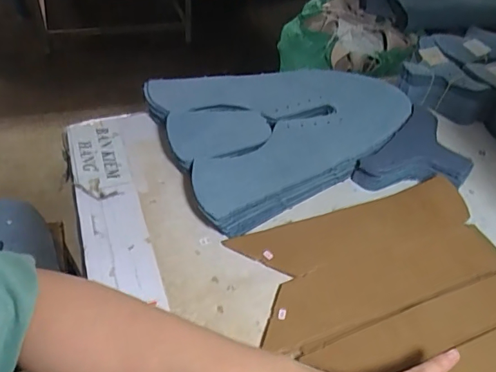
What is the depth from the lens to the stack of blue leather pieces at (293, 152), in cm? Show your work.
Edges: (148, 107), (413, 107)
True size across the view ≈ 29.6 cm
Size in pixels = 413 − 148 = 265 px
Focal length ≈ 460 px
Distance from the camera = focal length × true size / size in pixels = 460 × 29.6 / 265 = 51.4 cm
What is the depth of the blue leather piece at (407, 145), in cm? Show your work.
Edges: (434, 116), (363, 188)
True size across the view ≈ 11.4 cm
Size in pixels = √((434 − 363)² + (188 − 116)²) = 101 px
Distance from the camera = focal length × true size / size in pixels = 460 × 11.4 / 101 = 51.9 cm
